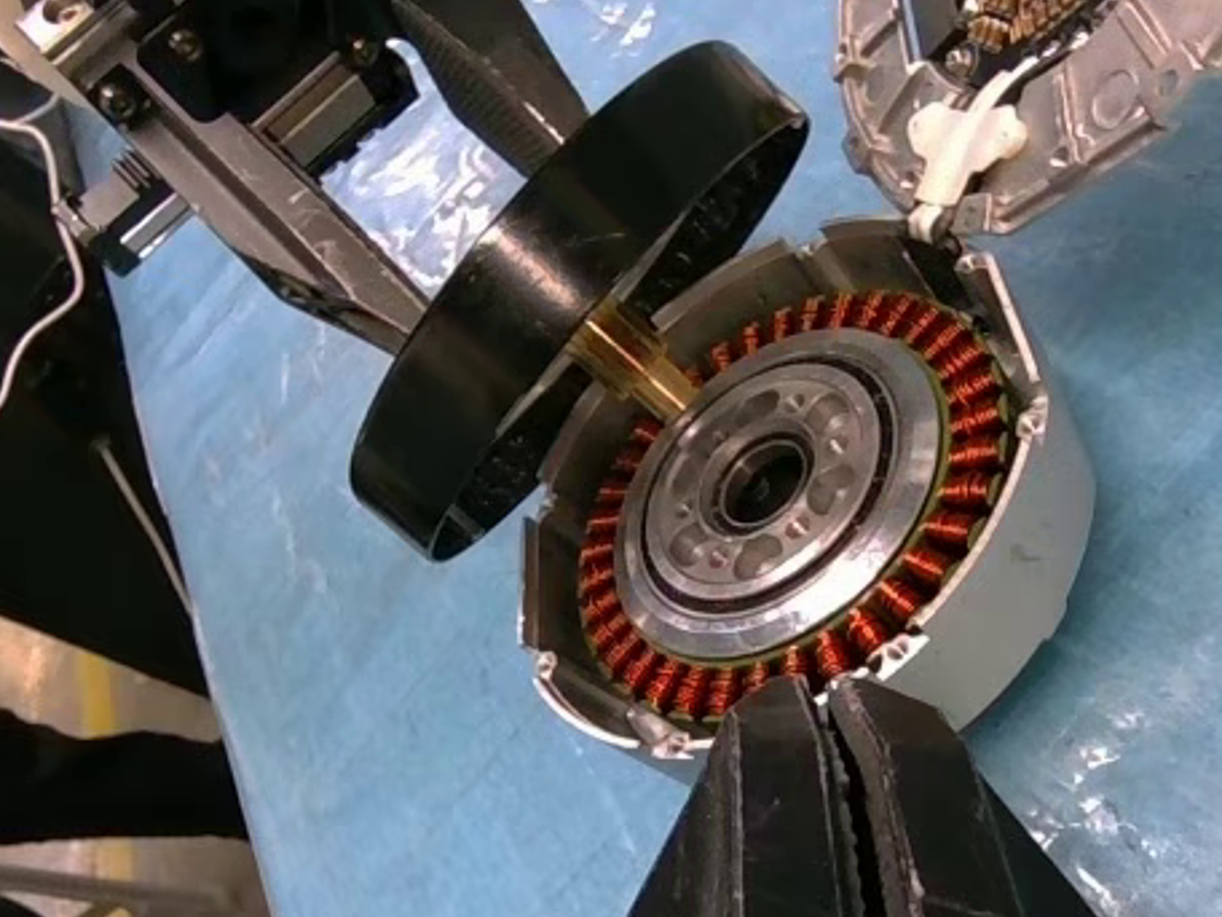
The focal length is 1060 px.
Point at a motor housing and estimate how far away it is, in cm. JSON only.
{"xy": [781, 492], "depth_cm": 15.8}
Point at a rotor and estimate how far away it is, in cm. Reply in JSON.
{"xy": [580, 261], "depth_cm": 11.7}
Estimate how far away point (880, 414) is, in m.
0.15
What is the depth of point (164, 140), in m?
0.14
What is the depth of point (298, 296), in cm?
14.1
